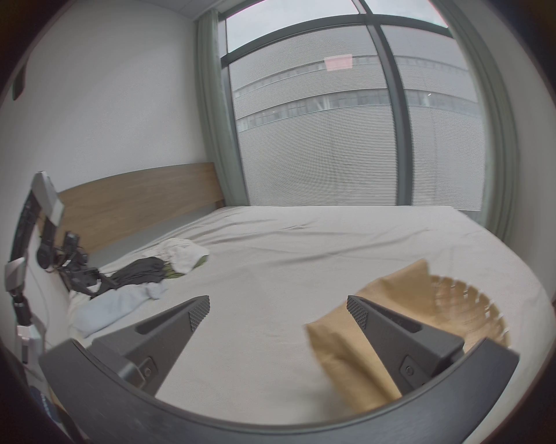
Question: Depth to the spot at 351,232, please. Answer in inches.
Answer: 23.5 in

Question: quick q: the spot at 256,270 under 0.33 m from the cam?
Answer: no

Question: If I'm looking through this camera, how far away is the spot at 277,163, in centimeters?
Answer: 128.3 cm

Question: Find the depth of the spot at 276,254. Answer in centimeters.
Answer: 52.9 cm

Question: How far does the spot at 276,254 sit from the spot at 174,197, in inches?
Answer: 38.9 in

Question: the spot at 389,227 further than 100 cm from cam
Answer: no

